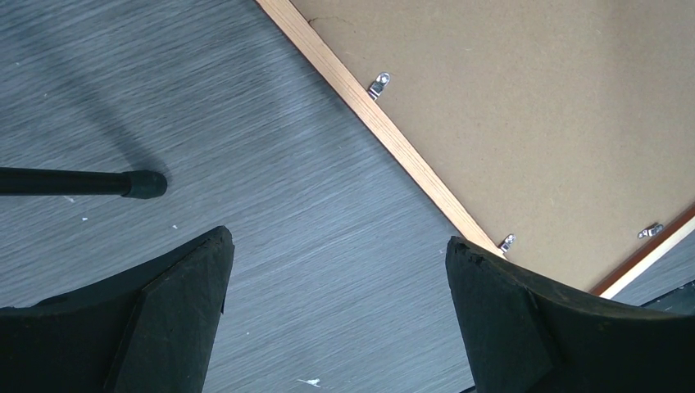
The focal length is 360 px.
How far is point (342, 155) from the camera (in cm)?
25.7
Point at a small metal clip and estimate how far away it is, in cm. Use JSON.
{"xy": [382, 79], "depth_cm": 24.3}
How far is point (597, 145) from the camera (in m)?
0.29
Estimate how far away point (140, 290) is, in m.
0.08
